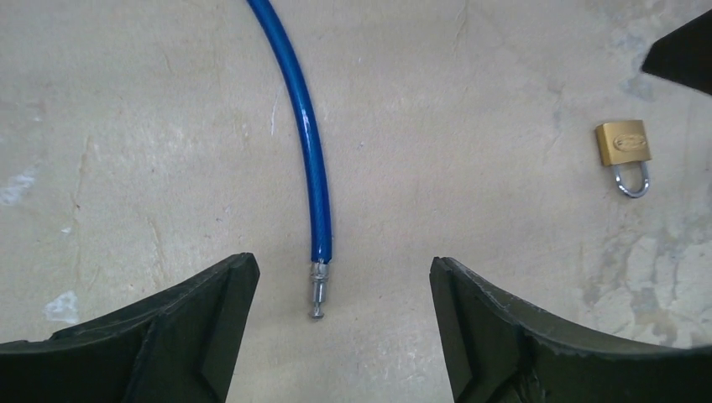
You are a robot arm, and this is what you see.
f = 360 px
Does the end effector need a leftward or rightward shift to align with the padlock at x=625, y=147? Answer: Right.
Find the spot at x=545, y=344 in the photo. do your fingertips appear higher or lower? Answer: Higher.
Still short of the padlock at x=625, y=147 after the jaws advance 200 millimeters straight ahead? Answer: No
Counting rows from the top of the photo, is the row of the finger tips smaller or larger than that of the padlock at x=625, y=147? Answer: Larger.
